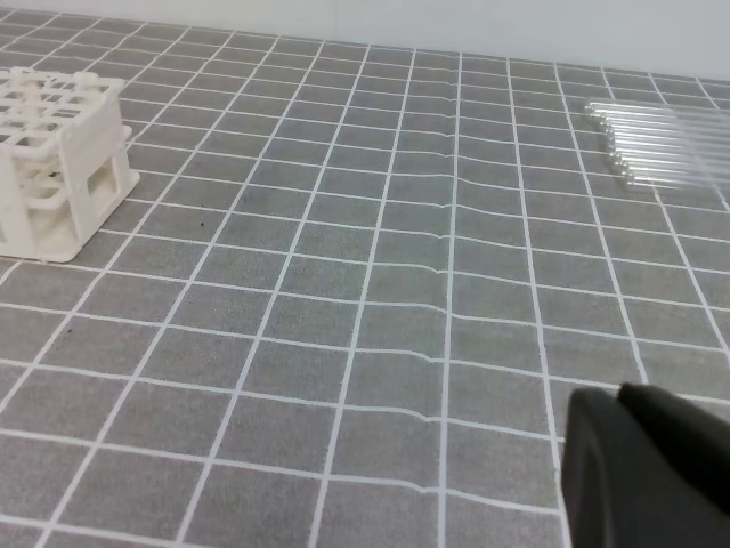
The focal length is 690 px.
1. Point x=71, y=480 or point x=100, y=335, which one's closer?
A: point x=71, y=480
B: point x=100, y=335
A
2. Give the 3D distance separating point x=290, y=296 and point x=331, y=121.
A: 23 cm
B: 15 cm
A
3. Give the 3D distance separating point x=71, y=480 and point x=100, y=335.
A: 8 cm
B: 6 cm
A
4. Give me the direct distance from point x=178, y=517 to point x=432, y=467.
A: 10 cm
B: 15 cm
A
5. depth check: point x=178, y=517 vs point x=502, y=397, which is farther
A: point x=178, y=517
B: point x=502, y=397
B
6. Could you check which is nearer to the camera, point x=432, y=467 or point x=290, y=296?
A: point x=290, y=296
B: point x=432, y=467
B
7. the depth at point x=331, y=121?
A: 287 cm
B: 95 cm
C: 165 cm
D: 55 cm
D
